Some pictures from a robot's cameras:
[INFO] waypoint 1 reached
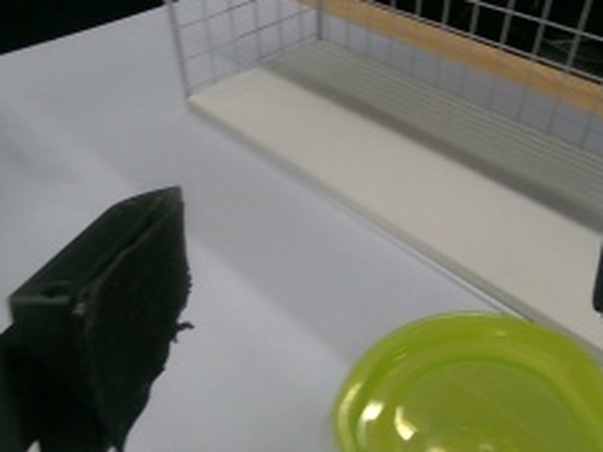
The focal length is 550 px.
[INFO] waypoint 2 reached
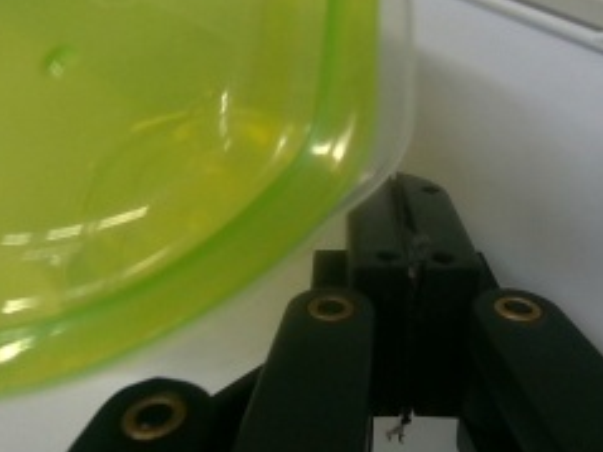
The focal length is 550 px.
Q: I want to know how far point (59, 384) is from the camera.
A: Approximately 0.106 m.
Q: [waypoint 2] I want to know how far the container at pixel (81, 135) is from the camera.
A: Depth: 0.147 m.
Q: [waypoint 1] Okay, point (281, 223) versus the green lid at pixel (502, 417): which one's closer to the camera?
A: The green lid at pixel (502, 417) is in front.
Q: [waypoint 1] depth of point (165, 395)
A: That's 0.268 m.
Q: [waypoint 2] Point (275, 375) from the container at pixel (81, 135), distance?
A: 0.108 m
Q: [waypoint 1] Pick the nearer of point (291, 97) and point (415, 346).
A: Point (415, 346), I think.
